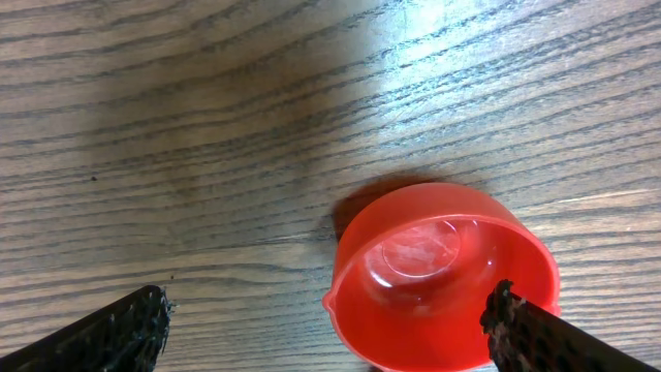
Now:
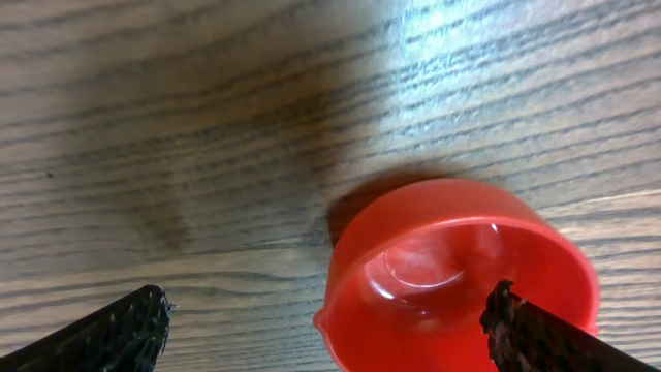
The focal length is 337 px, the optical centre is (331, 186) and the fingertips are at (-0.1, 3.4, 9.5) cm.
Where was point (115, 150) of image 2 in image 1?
[151, 157]
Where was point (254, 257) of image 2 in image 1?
[268, 251]
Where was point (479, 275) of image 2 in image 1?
[464, 266]
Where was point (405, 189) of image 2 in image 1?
[400, 191]
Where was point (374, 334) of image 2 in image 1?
[373, 317]
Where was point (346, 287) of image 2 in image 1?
[349, 275]
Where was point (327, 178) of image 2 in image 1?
[333, 181]
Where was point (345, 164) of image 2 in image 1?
[348, 170]
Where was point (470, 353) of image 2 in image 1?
[457, 336]
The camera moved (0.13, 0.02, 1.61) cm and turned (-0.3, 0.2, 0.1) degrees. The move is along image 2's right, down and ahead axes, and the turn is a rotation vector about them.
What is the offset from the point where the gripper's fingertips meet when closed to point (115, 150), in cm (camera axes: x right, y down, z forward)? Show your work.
In image 1: (151, 157)
Lens distortion: small
Corrected for the turn = (151, 157) rotated by (0.3, -0.2, -0.1) degrees = (149, 155)
Disparity in x = 149 - 115 = 34 px
Pixels from centre = 149 - 331 = -182 px
Depth = (focal length * move right - pixels from centre * move ahead) / disparity = (337 * 0.13 - (-182) * 1.61) / 34 = (43.81 - (-293.02)) / 34 = 336.83 / 34 = 9.9 cm
Right of the camera = (x - centre x) * depth / focal length = (115 - 331) * 9.9 / 337 = -6.3 cm
Down from the camera = (y - centre y) * depth / focal length = (150 - 186) * 9.9 / 337 = -1.1 cm
From the fingertips = (right, down, depth) - fingertips = (-6.3, -1.1, 9.9) - (-0.1, 3.4, 9.5) = (-6.2, -4.5, 0.4) cm
Between the fingers? no
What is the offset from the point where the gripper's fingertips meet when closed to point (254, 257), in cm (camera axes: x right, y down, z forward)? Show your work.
In image 1: (268, 251)
Lens distortion: small
Corrected for the turn = (268, 251) rotated by (0.3, -0.2, -0.1) degrees = (267, 249)
Disparity in x = 267 - 254 = 13 px
Pixels from centre = 267 - 331 = -64 px
Depth = (focal length * move right - pixels from centre * move ahead) / disparity = (337 * 0.13 - (-64) * 1.61) / 13 = (43.81 - (-103.04)) / 13 = 146.85 / 13 = 11.3 cm
Right of the camera = (x - centre x) * depth / focal length = (254 - 331) * 11.3 / 337 = -2.6 cm
Down from the camera = (y - centre y) * depth / focal length = (257 - 186) * 11.3 / 337 = 2.4 cm
From the fingertips = (right, down, depth) - fingertips = (-2.6, 2.4, 11.3) - (-0.1, 3.4, 9.5) = (-2.5, -1.0, 1.8) cm
Between the fingers? no
